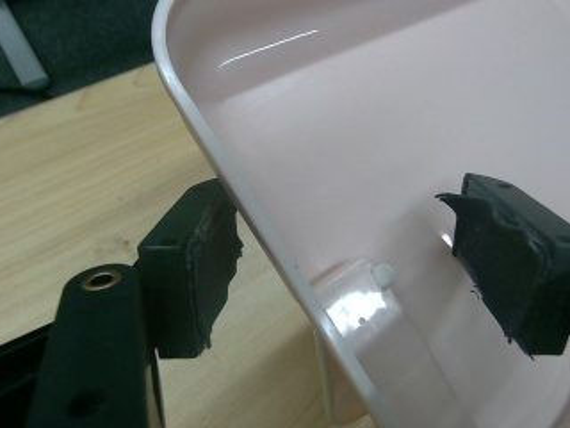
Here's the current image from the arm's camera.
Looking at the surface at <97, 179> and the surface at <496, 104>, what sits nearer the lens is the surface at <496, 104>.
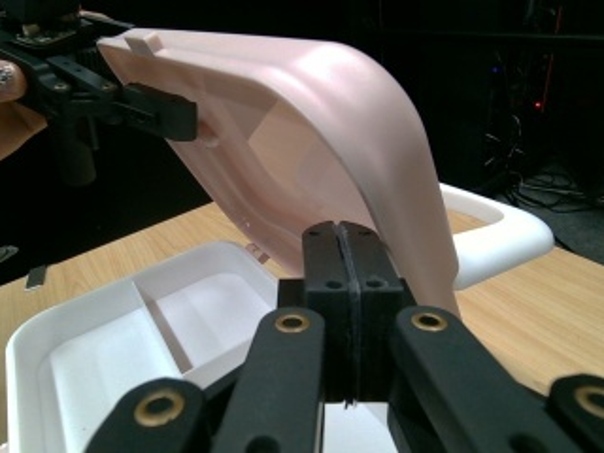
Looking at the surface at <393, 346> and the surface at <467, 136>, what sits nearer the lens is the surface at <393, 346>.
